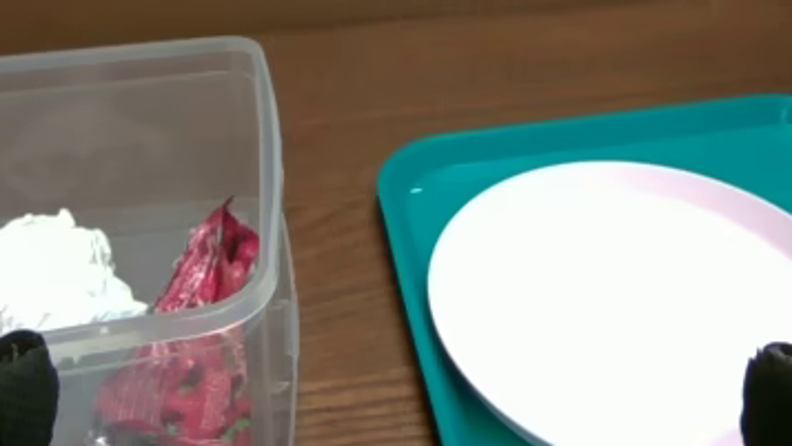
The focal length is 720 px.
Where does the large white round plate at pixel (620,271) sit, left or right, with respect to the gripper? right
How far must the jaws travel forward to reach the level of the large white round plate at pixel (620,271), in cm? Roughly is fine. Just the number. 20
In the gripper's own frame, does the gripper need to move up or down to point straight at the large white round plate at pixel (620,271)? down
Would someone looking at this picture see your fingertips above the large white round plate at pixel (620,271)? no
